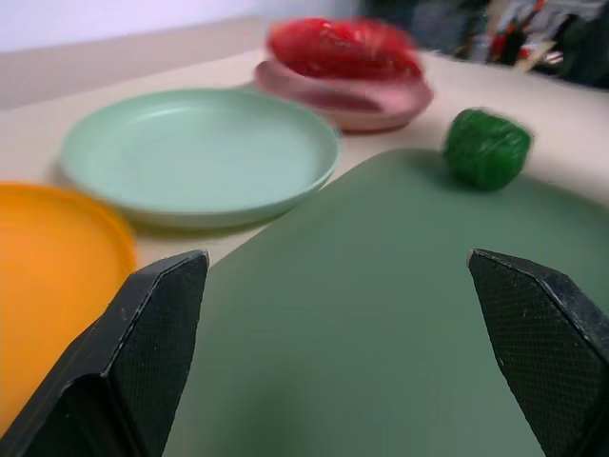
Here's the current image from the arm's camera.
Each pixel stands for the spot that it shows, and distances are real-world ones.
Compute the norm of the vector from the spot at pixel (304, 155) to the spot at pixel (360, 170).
about 1.8 inches

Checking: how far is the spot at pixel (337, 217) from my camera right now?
about 9.5 inches

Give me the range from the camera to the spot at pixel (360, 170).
about 11.5 inches

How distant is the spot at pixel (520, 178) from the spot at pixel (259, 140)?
about 8.6 inches

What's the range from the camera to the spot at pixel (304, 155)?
about 11.7 inches

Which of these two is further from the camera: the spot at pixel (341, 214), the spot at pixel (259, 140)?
the spot at pixel (259, 140)

